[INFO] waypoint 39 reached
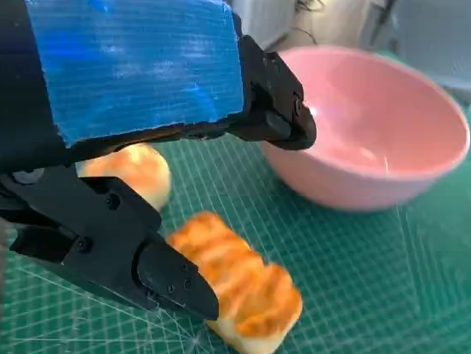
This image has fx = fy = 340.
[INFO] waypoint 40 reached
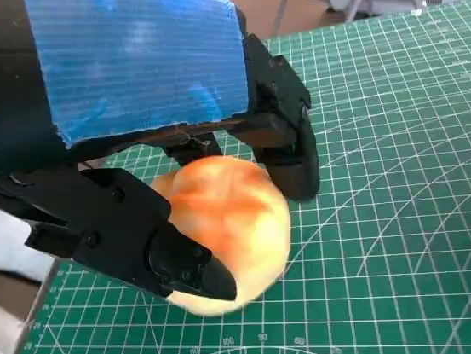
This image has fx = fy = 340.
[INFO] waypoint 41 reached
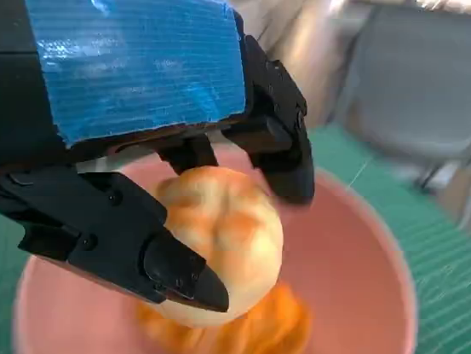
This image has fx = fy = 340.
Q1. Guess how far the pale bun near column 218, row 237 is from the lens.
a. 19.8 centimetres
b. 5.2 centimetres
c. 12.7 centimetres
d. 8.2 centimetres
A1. c.

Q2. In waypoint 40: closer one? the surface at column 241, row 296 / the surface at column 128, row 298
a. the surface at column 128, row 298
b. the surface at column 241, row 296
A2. b.

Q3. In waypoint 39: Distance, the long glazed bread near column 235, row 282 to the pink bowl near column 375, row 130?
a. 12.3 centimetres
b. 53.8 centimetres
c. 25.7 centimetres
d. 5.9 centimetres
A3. c.

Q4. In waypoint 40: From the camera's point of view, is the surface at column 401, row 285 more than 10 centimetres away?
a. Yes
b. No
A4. a.

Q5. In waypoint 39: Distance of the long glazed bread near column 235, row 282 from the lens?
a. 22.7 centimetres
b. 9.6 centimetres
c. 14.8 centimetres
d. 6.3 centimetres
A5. a.

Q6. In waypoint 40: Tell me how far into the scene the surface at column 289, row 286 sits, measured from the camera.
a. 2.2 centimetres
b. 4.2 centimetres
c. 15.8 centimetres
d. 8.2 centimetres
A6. c.

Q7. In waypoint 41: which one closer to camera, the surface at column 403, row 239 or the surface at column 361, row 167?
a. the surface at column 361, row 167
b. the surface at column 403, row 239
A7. b.

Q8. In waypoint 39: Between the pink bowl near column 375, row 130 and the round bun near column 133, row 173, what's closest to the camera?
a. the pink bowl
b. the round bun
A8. b.

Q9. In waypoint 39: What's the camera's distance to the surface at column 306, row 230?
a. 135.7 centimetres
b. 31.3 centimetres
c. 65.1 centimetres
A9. b.

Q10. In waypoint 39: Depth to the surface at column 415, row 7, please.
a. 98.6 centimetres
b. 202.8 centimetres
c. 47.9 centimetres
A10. a.

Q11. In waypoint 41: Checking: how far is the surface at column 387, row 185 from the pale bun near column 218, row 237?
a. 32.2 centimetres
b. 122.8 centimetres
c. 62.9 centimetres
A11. a.

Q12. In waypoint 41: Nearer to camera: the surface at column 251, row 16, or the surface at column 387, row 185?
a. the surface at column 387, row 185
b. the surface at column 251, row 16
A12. a.

